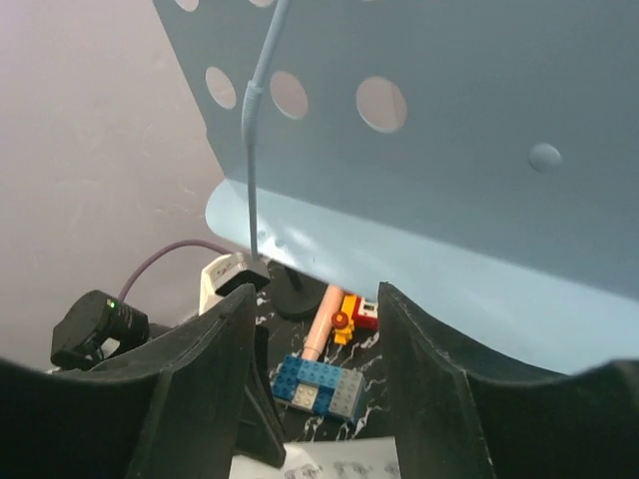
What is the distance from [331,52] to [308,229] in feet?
0.267

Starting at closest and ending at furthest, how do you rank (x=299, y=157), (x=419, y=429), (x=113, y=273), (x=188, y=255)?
1. (x=419, y=429)
2. (x=299, y=157)
3. (x=113, y=273)
4. (x=188, y=255)

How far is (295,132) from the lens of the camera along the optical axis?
17.7 centimetres

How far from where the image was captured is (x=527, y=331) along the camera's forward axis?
0.130m

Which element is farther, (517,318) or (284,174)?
(284,174)

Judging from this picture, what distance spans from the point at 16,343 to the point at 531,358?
2.609ft

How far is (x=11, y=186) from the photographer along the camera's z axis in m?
0.544

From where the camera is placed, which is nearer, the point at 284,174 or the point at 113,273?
the point at 284,174

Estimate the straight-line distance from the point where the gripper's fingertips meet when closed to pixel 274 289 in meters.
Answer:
0.610

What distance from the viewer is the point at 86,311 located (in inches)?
13.44

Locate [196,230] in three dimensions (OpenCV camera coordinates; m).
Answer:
(-0.238, -0.026, 0.751)

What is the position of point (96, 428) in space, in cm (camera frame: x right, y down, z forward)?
(-2.9, 2.4, 5.0)

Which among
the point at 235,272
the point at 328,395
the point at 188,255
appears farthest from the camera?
the point at 188,255

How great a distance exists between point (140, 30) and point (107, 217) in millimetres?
291

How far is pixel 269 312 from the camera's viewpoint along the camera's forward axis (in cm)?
73.5

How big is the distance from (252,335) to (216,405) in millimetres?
50

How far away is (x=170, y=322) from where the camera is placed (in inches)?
32.23

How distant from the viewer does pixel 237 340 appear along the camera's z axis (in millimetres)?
118

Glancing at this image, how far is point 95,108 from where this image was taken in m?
0.560

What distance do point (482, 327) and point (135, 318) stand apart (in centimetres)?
32.5

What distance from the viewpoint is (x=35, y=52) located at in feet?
1.621

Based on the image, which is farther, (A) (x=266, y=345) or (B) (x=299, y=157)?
(A) (x=266, y=345)

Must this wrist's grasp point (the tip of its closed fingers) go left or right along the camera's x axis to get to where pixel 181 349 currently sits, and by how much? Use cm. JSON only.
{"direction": "left", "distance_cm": 2.8}

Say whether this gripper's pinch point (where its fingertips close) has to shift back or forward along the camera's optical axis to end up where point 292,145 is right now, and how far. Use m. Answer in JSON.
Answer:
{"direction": "forward", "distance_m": 0.035}

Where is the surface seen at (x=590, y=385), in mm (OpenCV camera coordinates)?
(27, 14, 39)

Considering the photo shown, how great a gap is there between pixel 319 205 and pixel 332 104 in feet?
0.183

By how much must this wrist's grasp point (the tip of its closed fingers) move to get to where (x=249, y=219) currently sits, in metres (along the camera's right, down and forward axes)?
(-0.036, -0.033, 0.060)
